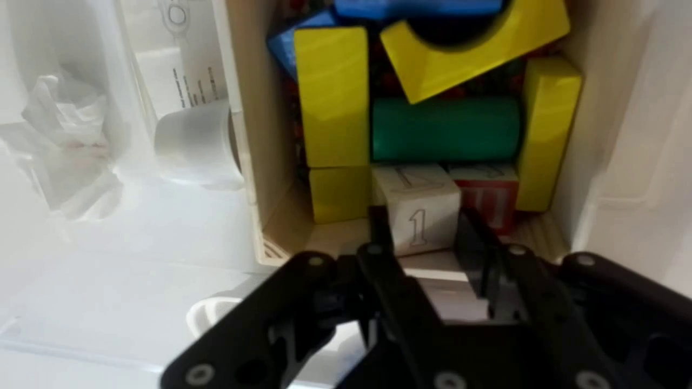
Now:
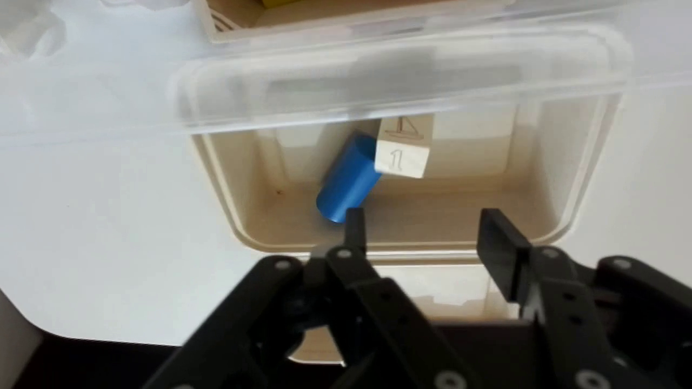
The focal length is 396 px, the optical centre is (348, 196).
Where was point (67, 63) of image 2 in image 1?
[115, 213]
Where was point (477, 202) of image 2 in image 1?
out of view
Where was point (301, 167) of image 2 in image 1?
hidden
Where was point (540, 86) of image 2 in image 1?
hidden
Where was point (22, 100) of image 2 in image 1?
[63, 234]
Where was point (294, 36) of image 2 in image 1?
hidden
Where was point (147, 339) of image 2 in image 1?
out of view
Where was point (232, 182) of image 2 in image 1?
hidden
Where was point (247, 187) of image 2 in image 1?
hidden
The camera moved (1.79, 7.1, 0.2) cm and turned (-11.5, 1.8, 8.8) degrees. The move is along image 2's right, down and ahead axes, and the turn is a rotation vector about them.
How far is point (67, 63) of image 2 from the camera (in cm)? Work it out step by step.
Match in image 1: (115, 213)
Lens distortion: small
With the camera's turn undone = (115, 213) rotated by (11.5, -1.8, -8.8) degrees = (97, 170)
Shift in y = 170 − 63 = 107 px
Pixels from centre = 170 − 196 = -26 px
Depth = (focal length × move down − pixels from centre × move ahead) ÷ shift = (396 × 7.1 − (-26) × 0.2) ÷ 107 = (2811.6 − (-5.2)) ÷ 107 = 2816.8 ÷ 107 = 26.3 cm
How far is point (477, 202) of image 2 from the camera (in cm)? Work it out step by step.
Match in image 1: out of view, so can't triangulate
Estimated depth ≈ 31.1 cm
